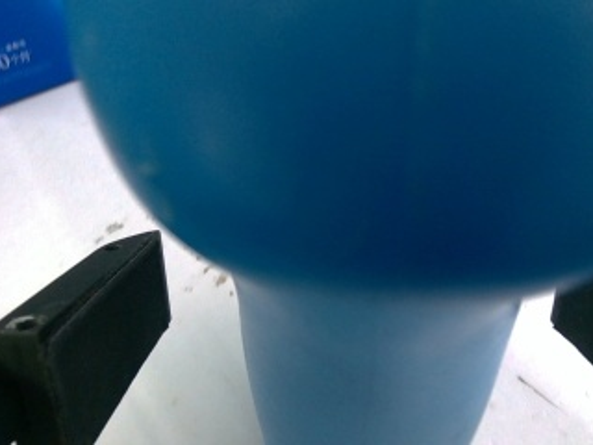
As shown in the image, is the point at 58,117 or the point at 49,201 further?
the point at 58,117

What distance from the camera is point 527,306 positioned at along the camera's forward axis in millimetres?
168

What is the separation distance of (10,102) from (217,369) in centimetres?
29.9

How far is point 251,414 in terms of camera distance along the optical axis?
152mm

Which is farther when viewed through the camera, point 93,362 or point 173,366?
point 173,366

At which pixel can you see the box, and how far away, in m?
(0,50), 0.311 m

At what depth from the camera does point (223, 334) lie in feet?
0.576

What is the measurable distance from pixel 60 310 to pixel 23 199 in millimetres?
228

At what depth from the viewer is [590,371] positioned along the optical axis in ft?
0.482

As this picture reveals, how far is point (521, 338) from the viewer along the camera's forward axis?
159mm

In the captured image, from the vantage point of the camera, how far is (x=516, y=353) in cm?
15.5

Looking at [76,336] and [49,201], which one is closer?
[76,336]

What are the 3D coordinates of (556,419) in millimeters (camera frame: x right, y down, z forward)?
(93, 71, 137)

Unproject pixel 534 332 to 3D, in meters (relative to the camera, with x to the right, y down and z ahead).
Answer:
(0.099, 0.046, 0.160)

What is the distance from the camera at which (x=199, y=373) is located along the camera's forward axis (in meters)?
0.165

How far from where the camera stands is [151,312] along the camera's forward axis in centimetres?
8.8

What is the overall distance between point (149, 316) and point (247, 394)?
0.085 meters

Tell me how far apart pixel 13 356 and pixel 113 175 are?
0.716 feet
